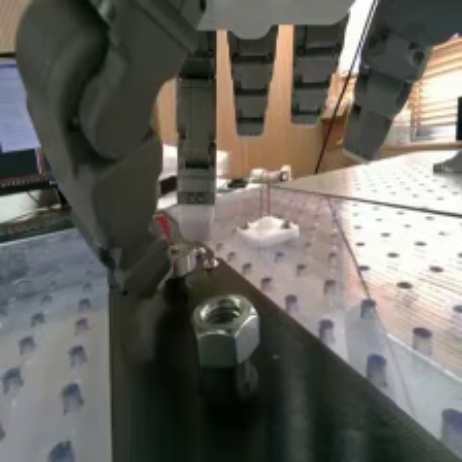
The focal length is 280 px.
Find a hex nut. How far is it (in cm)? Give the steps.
Pixel: (227, 328)
Edges: (194, 332), (258, 332)
Size in pixels = 258 - 194 = 64 px
True size ~ 1.8 cm
Depth = focal length * true size / size in pixels = 280 * 1.8 / 64 = 7.9 cm
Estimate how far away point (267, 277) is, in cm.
16.6
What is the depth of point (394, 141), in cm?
270.4
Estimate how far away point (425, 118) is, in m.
2.560
